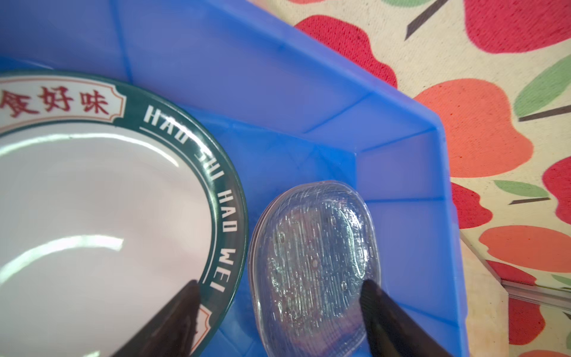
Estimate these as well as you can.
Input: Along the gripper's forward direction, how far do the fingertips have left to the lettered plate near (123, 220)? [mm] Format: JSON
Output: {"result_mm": 41}
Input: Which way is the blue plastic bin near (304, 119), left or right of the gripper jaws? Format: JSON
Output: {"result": "right"}
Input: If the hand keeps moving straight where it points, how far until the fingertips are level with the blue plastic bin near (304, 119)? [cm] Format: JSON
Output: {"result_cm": 12.2}
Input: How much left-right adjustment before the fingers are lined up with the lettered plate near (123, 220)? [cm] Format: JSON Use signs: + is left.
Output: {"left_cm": 9.9}
